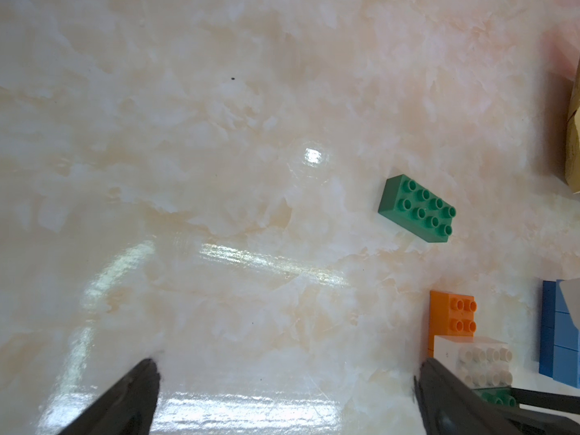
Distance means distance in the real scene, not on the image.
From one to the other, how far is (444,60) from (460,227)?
0.541 ft

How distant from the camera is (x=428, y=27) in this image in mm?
282

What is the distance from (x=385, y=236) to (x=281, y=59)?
160 mm

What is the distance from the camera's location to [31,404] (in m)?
0.142

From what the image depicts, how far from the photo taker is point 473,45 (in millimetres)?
307

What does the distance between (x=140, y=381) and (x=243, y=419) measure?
125 millimetres

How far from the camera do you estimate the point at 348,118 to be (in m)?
0.233

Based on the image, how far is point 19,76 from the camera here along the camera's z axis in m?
0.152

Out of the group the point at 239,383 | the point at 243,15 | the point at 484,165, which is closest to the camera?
the point at 239,383

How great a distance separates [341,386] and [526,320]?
0.236 metres

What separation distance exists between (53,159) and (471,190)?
346 mm

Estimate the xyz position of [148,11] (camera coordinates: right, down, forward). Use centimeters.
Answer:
(-9.3, -12.8, 18.0)

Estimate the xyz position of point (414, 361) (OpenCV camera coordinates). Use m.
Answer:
(0.107, 0.117, 0.236)

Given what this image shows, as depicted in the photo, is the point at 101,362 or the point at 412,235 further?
the point at 412,235

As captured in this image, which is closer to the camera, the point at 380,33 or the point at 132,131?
the point at 132,131

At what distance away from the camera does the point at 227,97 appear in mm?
195

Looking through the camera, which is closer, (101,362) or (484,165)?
(101,362)

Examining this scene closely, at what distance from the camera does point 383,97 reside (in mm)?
250

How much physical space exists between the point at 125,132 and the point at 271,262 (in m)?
0.121

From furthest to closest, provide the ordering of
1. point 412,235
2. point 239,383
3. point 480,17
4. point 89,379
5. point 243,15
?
point 480,17 > point 412,235 > point 243,15 > point 239,383 > point 89,379

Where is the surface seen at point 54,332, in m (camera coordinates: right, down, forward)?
(-0.126, 0.058, 0.148)

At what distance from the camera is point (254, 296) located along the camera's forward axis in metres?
0.190

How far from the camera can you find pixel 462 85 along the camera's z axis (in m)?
0.293
